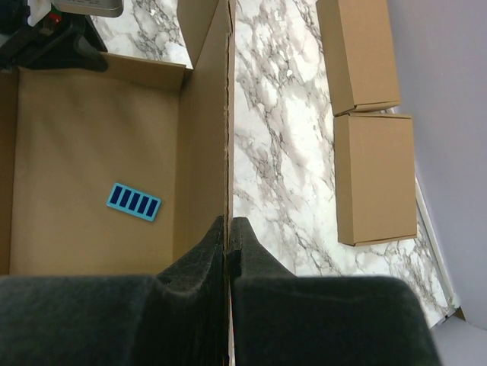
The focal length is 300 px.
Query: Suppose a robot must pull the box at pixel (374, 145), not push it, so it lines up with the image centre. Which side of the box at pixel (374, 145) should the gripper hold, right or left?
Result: left
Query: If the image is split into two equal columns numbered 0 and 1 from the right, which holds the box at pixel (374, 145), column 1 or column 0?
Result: column 0
